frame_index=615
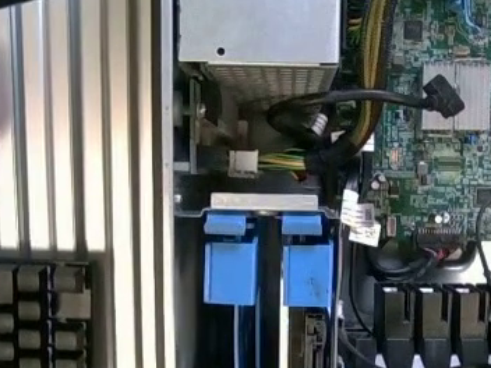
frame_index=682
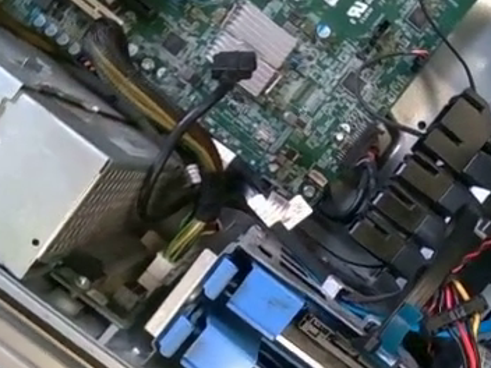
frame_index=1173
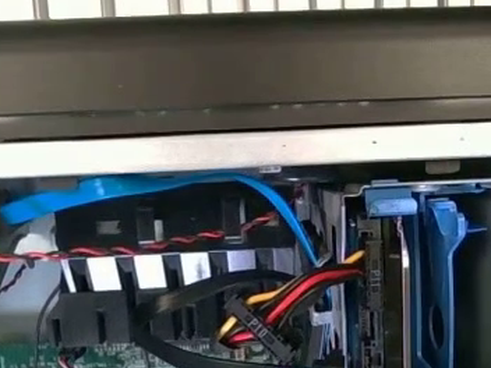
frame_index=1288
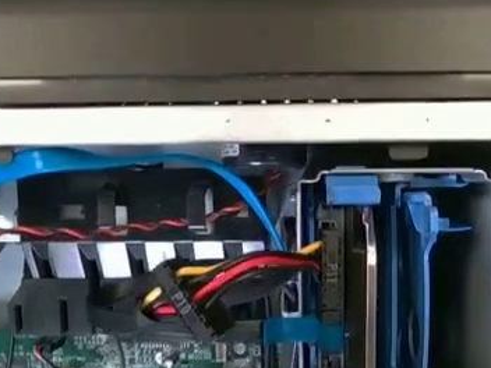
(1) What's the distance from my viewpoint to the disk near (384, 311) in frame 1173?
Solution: 19.1 centimetres.
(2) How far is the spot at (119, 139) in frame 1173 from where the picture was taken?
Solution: 17.5 centimetres.
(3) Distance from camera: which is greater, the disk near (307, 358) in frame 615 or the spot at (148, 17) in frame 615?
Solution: The spot at (148, 17) in frame 615.
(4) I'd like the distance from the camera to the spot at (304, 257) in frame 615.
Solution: 22.8 centimetres.
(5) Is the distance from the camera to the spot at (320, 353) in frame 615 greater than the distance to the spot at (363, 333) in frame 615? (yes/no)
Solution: No.
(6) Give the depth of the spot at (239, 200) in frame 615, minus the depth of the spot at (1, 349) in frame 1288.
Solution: -9.7 centimetres.
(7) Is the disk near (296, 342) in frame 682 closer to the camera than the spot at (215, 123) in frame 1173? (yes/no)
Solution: No.
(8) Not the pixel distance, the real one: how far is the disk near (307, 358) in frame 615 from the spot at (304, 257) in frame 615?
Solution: 4.7 centimetres.
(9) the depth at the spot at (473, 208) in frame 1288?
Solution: 19.8 centimetres.
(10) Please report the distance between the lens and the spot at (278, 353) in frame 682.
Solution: 26.9 centimetres.
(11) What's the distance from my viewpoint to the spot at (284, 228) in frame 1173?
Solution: 24.1 centimetres.
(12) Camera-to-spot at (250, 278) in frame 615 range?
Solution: 23.1 centimetres.
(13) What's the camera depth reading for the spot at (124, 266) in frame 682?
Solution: 29.2 centimetres.
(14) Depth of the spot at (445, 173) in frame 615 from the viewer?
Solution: 35.9 centimetres.
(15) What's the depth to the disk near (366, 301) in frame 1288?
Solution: 17.5 centimetres.
